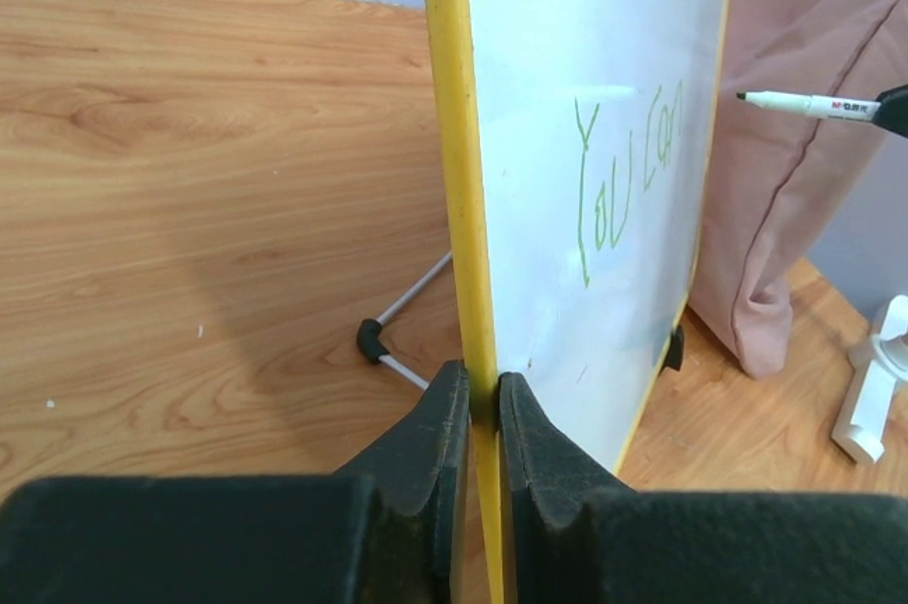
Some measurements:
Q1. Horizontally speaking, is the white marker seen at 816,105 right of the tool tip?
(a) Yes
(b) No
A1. a

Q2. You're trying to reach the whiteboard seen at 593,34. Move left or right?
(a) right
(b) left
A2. a

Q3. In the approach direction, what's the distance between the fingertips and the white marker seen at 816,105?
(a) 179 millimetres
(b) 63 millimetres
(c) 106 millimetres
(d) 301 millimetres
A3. a

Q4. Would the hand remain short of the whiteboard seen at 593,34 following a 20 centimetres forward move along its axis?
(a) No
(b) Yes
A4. a

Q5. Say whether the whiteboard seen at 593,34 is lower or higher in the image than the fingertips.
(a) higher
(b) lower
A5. a

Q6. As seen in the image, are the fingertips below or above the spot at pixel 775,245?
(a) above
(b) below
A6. b

